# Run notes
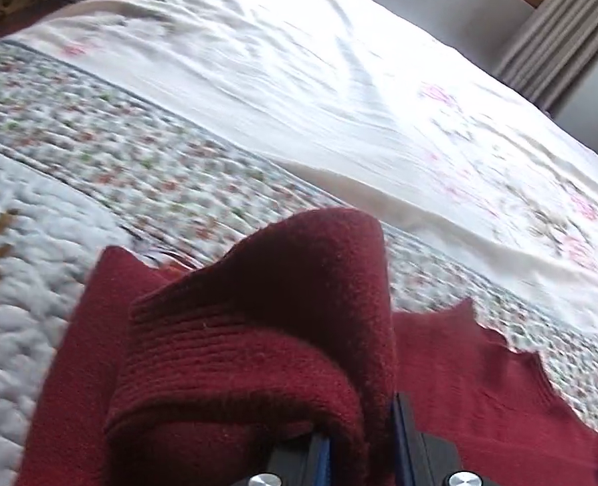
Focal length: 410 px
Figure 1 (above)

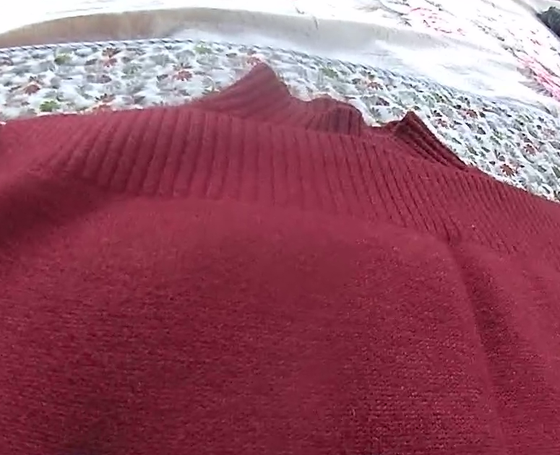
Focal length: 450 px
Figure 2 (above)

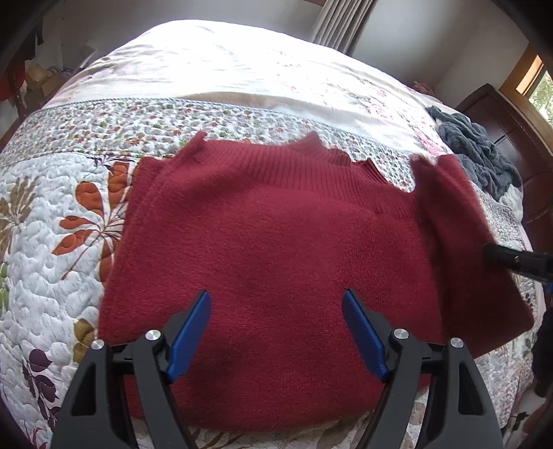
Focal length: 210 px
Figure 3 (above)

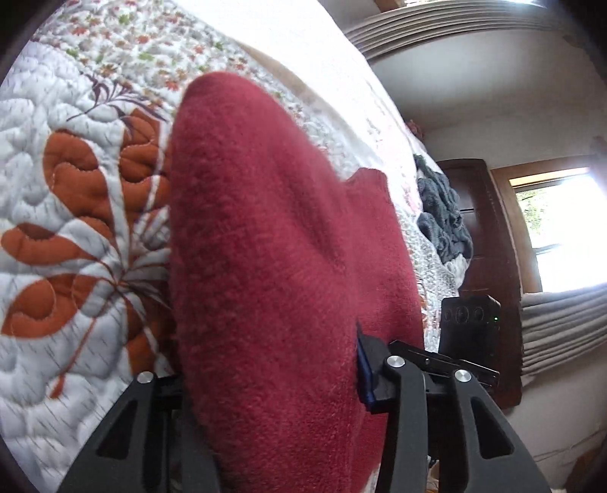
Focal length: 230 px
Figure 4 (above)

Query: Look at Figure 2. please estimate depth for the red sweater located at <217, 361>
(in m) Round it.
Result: 0.13 meters from the camera.
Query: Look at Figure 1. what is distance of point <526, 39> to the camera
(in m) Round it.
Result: Somewhere near 1.25 meters.
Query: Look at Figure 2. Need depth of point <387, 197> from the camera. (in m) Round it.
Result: Maybe 0.21 meters.
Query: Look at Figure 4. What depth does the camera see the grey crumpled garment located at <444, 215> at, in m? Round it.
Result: Roughly 0.92 meters.
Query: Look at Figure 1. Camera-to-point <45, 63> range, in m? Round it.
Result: Close to 0.39 meters.
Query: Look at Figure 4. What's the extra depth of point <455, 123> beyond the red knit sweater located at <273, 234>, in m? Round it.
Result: About 1.48 meters.
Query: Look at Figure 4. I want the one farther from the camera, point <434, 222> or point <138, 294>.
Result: Point <434, 222> is the farther one.
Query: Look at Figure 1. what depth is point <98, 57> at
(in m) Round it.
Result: Its depth is about 0.45 meters.
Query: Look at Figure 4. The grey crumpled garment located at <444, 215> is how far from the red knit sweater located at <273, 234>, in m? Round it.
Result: About 1.08 meters apart.
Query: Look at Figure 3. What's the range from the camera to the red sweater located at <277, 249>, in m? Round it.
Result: 0.18 meters or so.
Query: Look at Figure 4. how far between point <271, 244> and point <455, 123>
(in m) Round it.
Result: Best guess: 2.40 meters.
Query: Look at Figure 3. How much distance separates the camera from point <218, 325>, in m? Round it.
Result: Looks like 0.13 meters.
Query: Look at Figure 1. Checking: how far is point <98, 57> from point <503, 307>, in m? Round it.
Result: Around 0.59 meters, point to point.
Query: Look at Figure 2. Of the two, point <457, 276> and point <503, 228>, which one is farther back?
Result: Point <503, 228> lies farther out.
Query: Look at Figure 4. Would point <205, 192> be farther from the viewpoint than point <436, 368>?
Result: no
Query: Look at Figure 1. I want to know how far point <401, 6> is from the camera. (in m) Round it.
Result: Looks like 1.44 meters.
